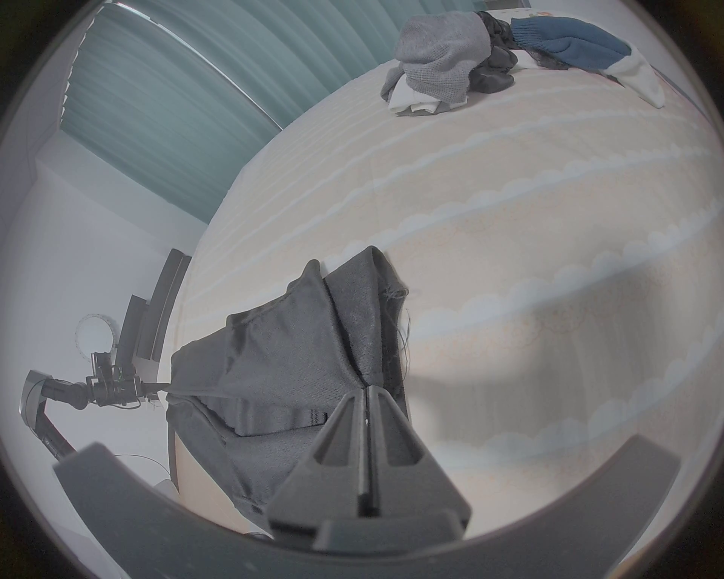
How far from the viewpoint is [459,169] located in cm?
14.5

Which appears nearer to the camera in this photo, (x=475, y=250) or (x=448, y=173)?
(x=475, y=250)

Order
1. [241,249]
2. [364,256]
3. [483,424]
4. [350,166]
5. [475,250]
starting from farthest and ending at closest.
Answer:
[241,249] → [350,166] → [364,256] → [475,250] → [483,424]

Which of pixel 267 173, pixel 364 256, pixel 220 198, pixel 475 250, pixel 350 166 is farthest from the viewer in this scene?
pixel 220 198

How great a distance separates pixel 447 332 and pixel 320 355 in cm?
8.5

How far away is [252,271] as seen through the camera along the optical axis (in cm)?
27.6

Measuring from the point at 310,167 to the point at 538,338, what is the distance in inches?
15.61

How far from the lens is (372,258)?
0.139 m

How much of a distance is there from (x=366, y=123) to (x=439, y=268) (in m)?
0.328

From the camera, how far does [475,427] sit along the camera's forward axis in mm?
81

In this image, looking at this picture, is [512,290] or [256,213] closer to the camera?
[512,290]

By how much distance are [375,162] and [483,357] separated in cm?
23.3

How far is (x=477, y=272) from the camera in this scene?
0.111 meters

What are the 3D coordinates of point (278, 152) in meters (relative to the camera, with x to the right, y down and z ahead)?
(-0.299, -0.494, 0.580)

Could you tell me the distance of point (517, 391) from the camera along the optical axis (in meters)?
0.077

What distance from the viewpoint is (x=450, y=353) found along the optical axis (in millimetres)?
104

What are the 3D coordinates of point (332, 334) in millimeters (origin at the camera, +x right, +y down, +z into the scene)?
(-20, 31, 131)

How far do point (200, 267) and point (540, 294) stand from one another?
0.816 metres

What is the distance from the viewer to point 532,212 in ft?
0.331

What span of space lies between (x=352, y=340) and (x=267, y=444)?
0.388ft

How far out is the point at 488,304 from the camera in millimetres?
101

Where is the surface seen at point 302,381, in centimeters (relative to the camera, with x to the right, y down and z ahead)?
(-4.4, 6.7, 13.3)

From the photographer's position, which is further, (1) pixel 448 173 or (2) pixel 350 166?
(2) pixel 350 166
